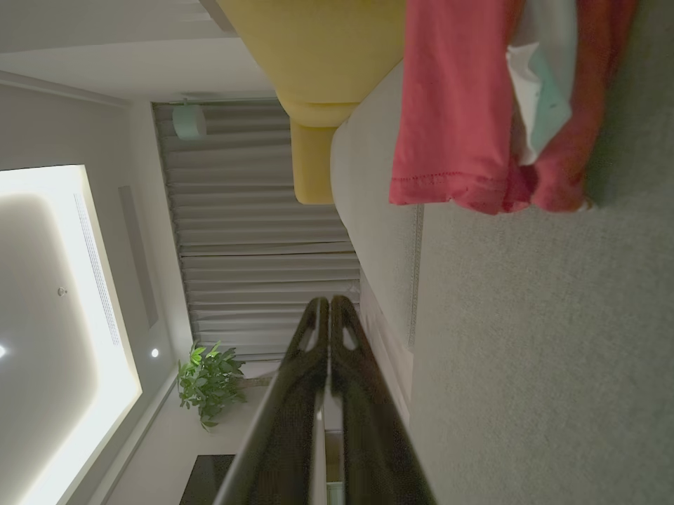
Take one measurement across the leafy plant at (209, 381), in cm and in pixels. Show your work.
Real span: about 73.1 cm
Endpoints: (181, 406), (236, 360)
Span in pixels = sqrt((236 - 181)^2 + (406 - 360)^2) = 72 px
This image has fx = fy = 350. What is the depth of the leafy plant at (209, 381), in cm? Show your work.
Depth = focal length * real span / span in pixels = 350 * 73.1 / 72 = 355.3 cm
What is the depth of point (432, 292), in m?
0.344
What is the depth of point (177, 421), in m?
3.368
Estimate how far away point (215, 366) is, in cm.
341.9
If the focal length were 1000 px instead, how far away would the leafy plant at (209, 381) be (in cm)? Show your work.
Depth = focal length * real span / span in pixels = 1000 * 73.1 / 72 = 1015.3 cm
